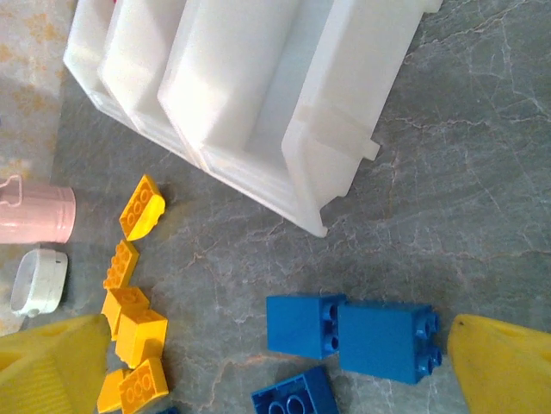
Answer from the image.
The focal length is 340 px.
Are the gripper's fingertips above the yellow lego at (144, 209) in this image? No
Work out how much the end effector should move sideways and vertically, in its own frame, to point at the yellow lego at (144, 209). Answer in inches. 5.3in to the left, then 3.0in down
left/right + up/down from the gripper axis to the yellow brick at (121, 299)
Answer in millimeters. 158mm to the left, then 160mm down
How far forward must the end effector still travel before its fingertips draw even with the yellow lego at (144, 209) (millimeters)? Approx. 228mm
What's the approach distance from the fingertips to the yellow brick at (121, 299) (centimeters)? Approx. 19.1cm
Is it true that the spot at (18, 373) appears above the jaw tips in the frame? No
